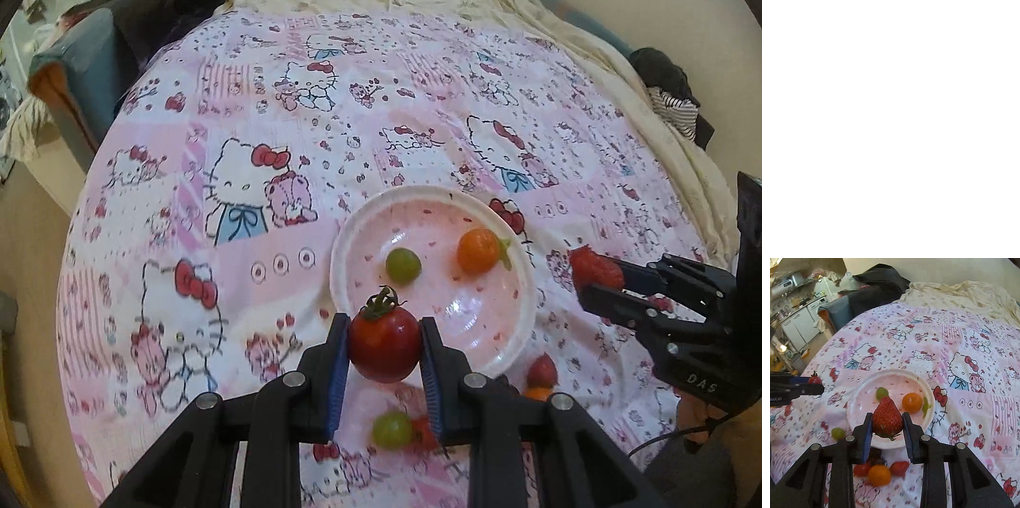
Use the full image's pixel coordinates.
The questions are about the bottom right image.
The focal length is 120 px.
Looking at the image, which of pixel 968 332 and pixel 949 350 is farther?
pixel 968 332

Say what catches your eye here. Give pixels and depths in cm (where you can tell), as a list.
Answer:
- strawberry [887,418]: 10.5 cm
- kitchen [792,306]
- blue chair [846,308]: 49.8 cm
- orange fruit [879,475]: 15.2 cm
- small tomato [862,469]: 16.8 cm

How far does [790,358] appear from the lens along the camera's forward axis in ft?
5.021

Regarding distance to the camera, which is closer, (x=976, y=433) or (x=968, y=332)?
(x=976, y=433)

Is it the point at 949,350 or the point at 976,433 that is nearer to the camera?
the point at 976,433

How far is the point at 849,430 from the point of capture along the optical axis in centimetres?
24.4

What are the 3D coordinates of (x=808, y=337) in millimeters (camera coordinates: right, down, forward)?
(-1840, -1009, 1904)

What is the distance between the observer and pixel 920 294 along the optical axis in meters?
0.860

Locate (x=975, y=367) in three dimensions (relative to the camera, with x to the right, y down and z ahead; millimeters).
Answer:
(229, -45, 276)

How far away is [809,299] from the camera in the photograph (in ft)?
5.392

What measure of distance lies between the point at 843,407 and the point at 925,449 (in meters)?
0.255

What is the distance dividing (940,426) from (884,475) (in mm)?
142

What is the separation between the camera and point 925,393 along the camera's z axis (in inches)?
10.42

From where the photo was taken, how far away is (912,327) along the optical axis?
0.455m

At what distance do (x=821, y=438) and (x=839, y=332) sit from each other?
419mm

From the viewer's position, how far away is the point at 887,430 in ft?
0.327

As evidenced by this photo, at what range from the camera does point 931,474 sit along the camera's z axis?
0.043 metres

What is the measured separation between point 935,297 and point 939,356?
0.851 meters
